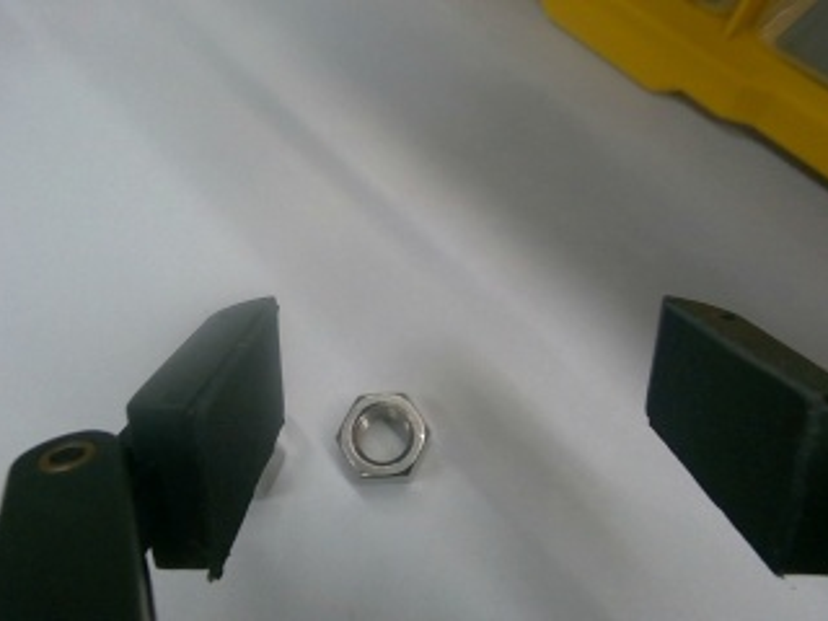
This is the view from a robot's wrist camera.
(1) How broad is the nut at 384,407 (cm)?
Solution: about 2.2 cm
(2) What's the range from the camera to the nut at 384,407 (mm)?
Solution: about 141 mm
